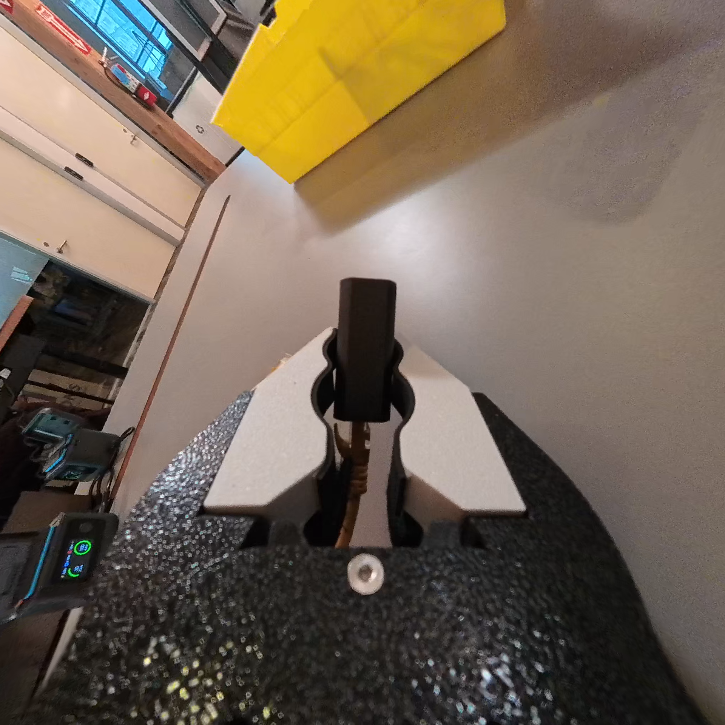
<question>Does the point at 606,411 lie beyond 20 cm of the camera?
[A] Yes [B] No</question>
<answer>B</answer>
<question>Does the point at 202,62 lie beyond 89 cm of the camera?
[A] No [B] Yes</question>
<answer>B</answer>
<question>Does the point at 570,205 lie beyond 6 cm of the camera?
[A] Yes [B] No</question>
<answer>A</answer>
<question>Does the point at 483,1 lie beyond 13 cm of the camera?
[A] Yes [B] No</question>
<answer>A</answer>
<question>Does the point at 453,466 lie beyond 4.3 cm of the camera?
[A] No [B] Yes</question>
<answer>B</answer>
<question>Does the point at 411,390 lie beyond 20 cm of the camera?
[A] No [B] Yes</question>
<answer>A</answer>
